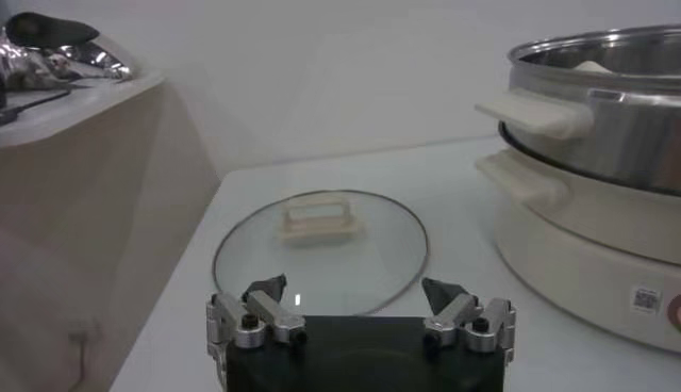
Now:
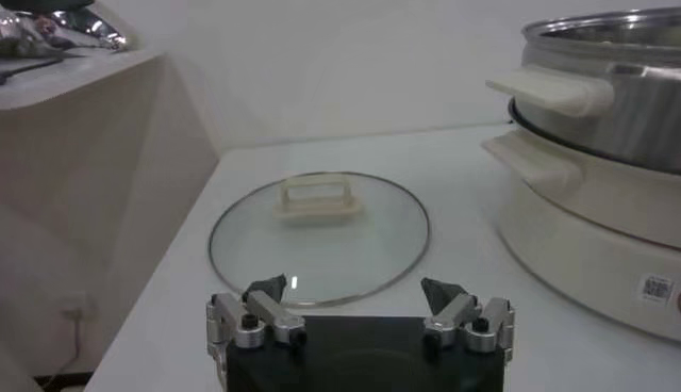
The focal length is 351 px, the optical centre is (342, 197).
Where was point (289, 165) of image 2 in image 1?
[290, 184]
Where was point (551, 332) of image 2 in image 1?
[549, 346]
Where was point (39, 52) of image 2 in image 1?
[46, 84]
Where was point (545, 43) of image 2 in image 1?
[529, 68]
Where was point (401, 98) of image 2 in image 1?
[397, 115]
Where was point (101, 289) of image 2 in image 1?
[106, 311]
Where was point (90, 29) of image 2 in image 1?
[95, 60]
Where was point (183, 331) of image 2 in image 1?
[190, 354]
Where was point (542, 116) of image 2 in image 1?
[529, 137]
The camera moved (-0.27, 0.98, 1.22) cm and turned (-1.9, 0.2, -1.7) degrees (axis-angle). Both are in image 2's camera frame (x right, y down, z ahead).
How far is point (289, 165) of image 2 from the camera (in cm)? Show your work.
Match in image 1: (290, 184)
Lens distortion: small
Corrected for the turn = (290, 184) rotated by (1.9, -0.2, 1.7) degrees = (289, 171)
Disparity in y = 171 − 165 = 6 px, too small to triangulate
Estimated depth ≈ 62.0 cm
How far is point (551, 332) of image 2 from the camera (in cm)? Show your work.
Match in image 1: (549, 346)
Lens distortion: small
Corrected for the turn = (549, 346) rotated by (1.9, -0.2, 1.7) degrees = (540, 338)
Disparity in x = 540 − 551 = -11 px
Pixels from centre = 540 − 342 = 198 px
Depth = (focal length × move right − pixels from centre × move ahead) ÷ disparity = (351 × (-0.27) − 198 × 1.22) ÷ (-11) = (-94.77 − 241.56) ÷ (-11) = -336.33 ÷ (-11) = 30.6 cm
